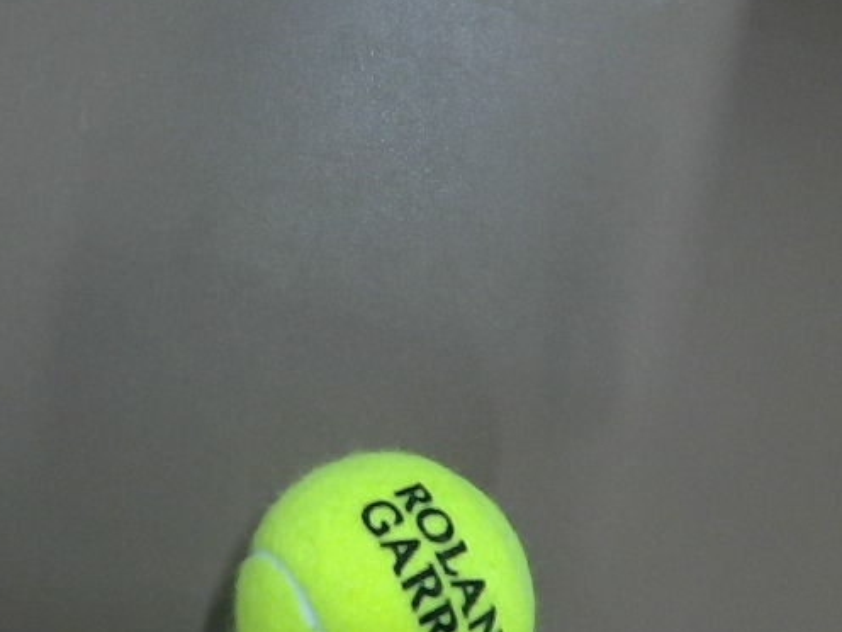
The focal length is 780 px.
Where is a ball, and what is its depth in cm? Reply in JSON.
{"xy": [384, 590], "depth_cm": 15.1}
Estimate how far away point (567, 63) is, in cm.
23.8
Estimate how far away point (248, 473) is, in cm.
20.9
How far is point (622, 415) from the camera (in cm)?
22.7
